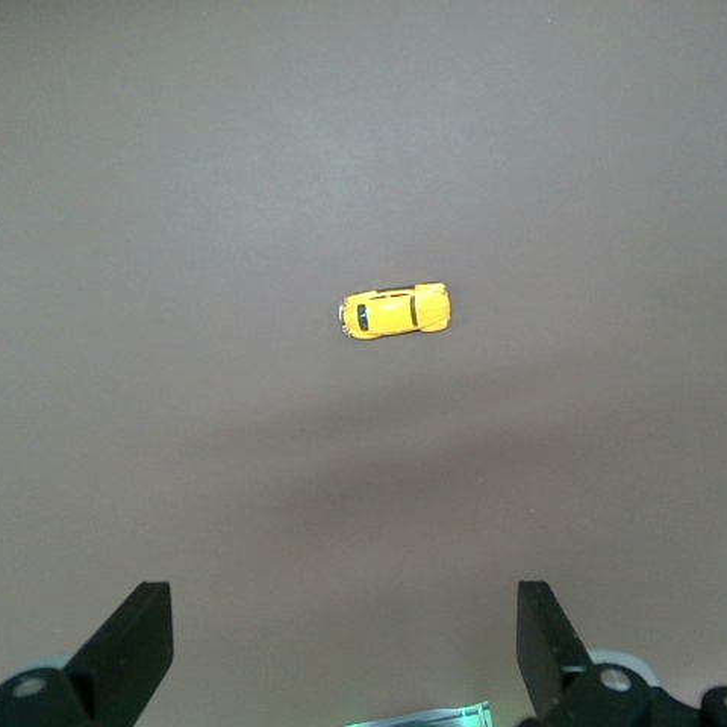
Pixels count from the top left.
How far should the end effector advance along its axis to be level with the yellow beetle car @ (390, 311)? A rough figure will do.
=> 41cm
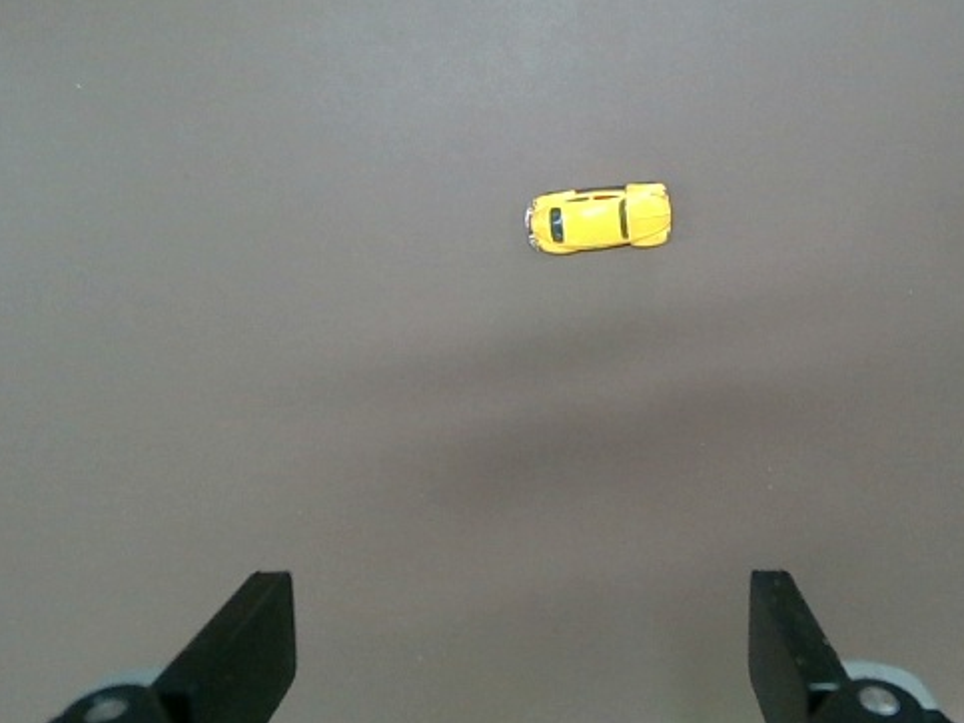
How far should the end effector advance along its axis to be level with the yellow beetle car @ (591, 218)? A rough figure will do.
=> 42cm
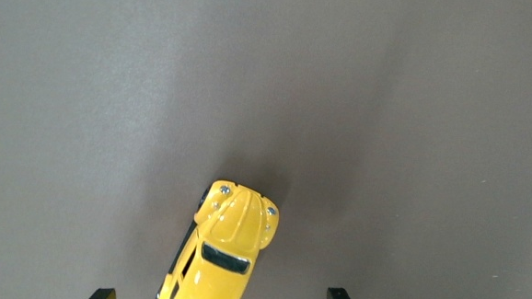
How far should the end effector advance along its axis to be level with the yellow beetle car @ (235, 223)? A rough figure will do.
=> 4cm
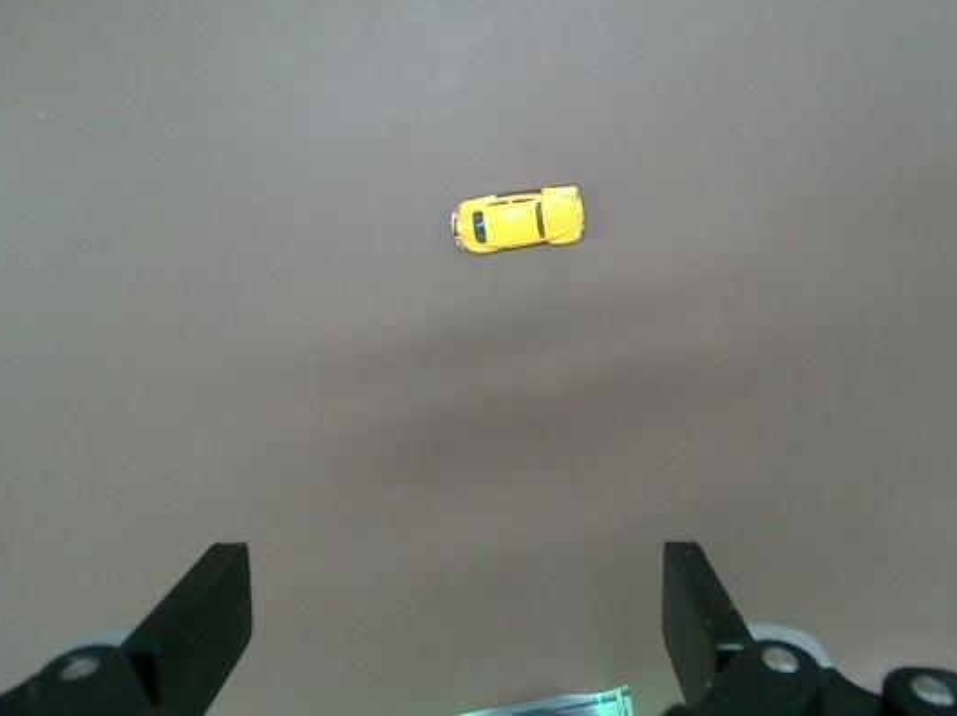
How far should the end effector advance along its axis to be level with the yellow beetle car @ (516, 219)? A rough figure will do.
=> 41cm
